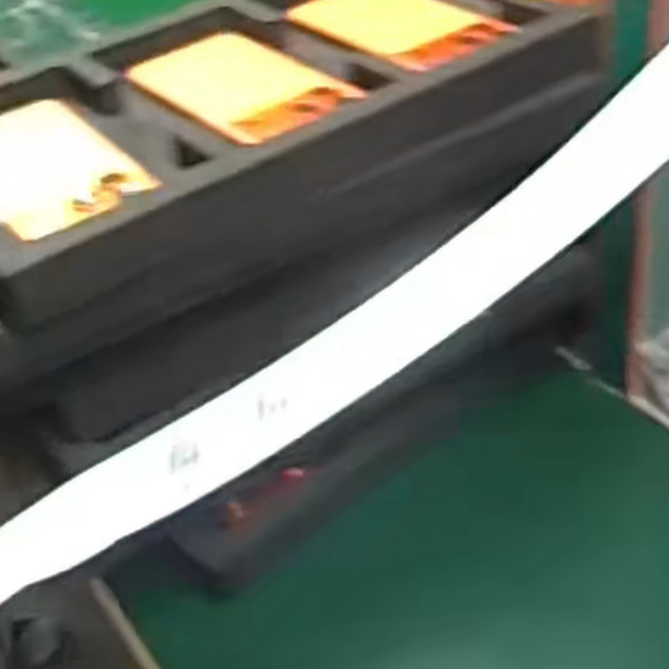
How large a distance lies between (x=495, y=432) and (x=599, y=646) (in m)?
0.240

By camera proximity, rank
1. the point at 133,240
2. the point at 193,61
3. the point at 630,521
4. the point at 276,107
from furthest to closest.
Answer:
the point at 630,521
the point at 193,61
the point at 276,107
the point at 133,240

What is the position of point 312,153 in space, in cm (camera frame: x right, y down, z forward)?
(-1.1, -9.2, 55.5)

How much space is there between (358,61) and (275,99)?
2.07 inches

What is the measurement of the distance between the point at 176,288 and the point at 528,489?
0.646 m

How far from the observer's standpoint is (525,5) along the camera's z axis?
65.7 centimetres

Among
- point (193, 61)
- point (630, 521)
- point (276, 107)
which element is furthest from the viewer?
point (630, 521)

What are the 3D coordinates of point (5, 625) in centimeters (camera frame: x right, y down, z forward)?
(-44.0, 38.8, 144.9)

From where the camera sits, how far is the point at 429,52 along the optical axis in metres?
0.619

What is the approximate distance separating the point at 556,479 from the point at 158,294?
65.1 centimetres

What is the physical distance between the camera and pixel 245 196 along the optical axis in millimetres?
546

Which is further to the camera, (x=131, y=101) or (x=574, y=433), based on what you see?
(x=574, y=433)

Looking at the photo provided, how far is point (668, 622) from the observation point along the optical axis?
1.048 meters

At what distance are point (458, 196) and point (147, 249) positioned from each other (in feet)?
0.601

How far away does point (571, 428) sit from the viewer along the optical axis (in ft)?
3.507

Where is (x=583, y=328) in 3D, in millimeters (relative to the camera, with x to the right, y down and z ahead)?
(169, -4, 734)

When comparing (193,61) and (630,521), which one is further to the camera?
(630,521)

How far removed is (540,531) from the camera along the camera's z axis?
1.100 metres

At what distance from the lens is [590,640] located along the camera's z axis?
3.568ft

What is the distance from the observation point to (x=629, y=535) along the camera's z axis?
106.1 centimetres

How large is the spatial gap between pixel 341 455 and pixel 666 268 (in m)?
0.235

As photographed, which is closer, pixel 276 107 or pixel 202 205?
pixel 202 205

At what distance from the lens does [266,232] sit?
1.858ft
